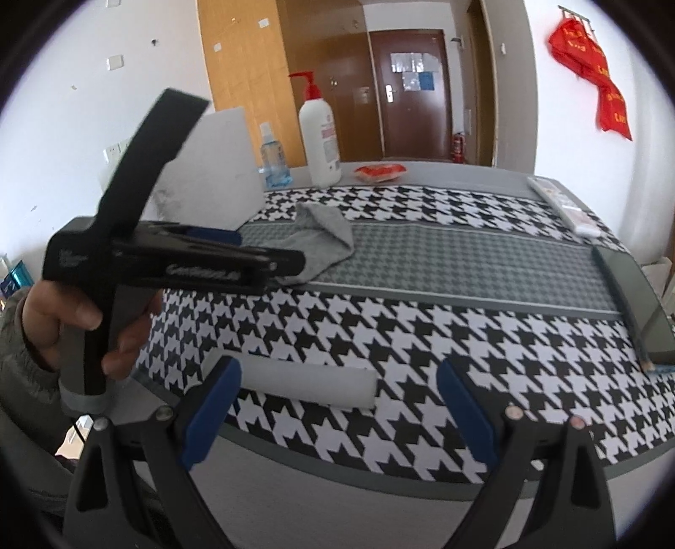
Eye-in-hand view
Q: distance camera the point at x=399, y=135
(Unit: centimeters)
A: 321.3cm.
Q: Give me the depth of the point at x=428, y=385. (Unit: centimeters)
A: 12.8cm.
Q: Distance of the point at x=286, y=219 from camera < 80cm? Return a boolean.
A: True
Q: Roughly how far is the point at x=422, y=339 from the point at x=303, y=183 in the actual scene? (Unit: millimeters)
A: 377mm.
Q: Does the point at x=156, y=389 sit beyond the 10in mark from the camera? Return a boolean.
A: False
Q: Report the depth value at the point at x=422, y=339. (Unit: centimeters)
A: 15.3cm.
